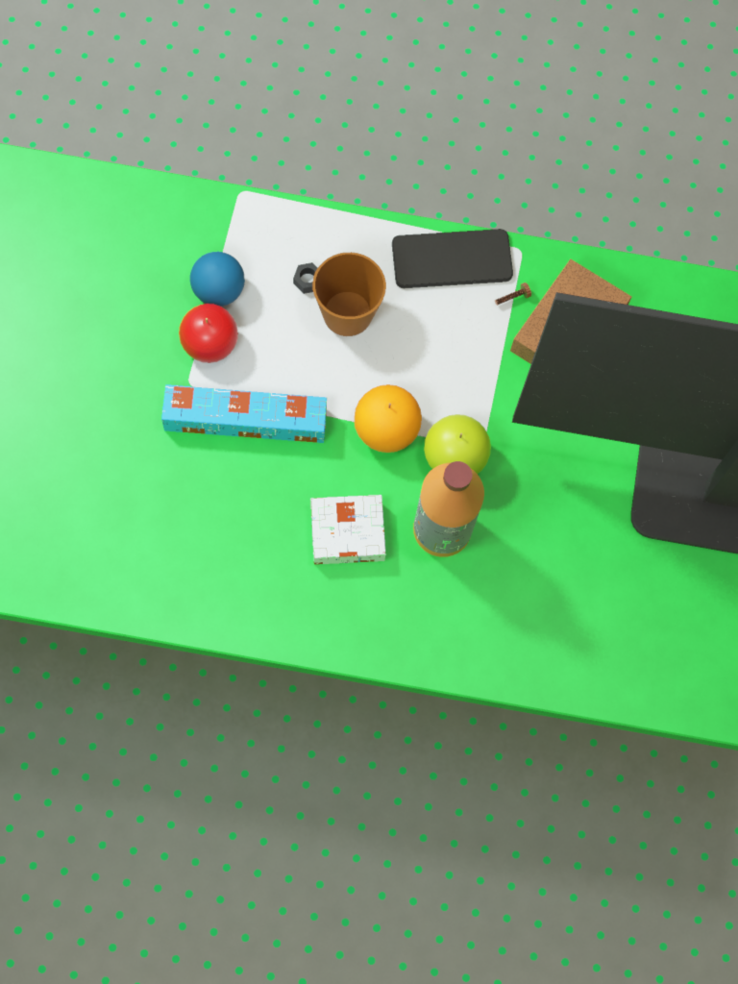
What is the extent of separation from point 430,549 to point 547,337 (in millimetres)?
354

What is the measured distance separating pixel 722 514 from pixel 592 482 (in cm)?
15.7

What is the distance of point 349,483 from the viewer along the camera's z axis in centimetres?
192.0

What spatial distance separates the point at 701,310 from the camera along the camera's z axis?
200.8 cm

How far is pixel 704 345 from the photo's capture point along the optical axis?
62.13 inches

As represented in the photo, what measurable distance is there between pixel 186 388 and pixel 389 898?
3.247 feet

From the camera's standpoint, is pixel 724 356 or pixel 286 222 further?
pixel 286 222

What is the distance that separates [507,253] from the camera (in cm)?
201.3

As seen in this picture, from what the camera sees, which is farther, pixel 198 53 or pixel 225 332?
pixel 198 53

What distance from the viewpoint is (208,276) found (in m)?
1.926

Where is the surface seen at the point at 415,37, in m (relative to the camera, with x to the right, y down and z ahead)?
(0.086, -0.838, 2.979)

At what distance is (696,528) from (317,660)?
0.474 meters

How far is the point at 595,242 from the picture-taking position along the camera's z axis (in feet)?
9.395

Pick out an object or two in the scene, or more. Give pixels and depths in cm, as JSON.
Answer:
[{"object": "bottle", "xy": [448, 508], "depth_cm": 175.0}, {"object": "cup", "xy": [349, 292], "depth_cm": 199.2}]

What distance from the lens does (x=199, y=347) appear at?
6.262ft

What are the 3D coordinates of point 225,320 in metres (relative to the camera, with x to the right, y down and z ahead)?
(-0.170, -0.203, 1.914)

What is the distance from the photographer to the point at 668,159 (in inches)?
115.00

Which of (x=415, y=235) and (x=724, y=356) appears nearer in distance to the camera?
(x=724, y=356)
